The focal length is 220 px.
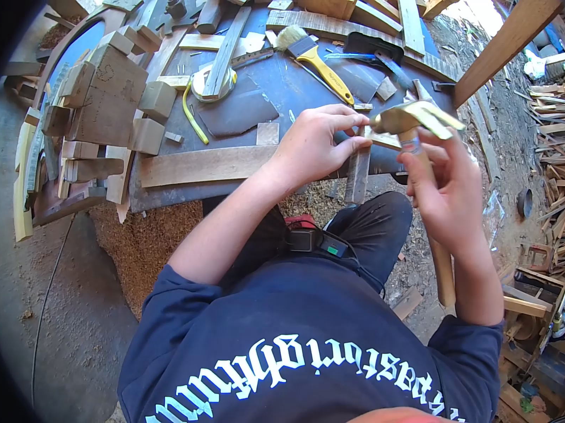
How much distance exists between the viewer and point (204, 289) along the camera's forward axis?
273 mm

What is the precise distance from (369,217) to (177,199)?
0.514m

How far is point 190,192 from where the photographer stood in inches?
12.47

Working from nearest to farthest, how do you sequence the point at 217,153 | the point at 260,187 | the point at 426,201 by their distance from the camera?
1. the point at 426,201
2. the point at 260,187
3. the point at 217,153

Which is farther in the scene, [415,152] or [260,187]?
[260,187]

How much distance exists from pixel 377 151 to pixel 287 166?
166 mm

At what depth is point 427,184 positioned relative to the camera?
0.178 m

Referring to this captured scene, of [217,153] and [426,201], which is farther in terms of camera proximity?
[217,153]

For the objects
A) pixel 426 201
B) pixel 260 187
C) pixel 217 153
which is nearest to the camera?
pixel 426 201

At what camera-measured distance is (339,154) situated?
25.7 centimetres

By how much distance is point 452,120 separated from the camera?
133 millimetres

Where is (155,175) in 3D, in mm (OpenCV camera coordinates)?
(-206, -58, 304)

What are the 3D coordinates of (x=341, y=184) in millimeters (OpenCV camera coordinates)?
(289, -136, 1044)

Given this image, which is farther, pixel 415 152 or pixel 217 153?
pixel 217 153

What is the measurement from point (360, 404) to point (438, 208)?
190mm

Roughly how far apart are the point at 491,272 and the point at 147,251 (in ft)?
4.122

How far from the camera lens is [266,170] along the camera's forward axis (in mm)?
263

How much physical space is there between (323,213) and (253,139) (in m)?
0.812

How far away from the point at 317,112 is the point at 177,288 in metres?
0.287

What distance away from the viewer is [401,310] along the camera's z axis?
114.4cm

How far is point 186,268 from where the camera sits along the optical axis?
0.281 meters

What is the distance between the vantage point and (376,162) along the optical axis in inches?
12.54

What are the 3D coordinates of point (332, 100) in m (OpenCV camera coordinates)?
(0.075, -0.178, 0.309)
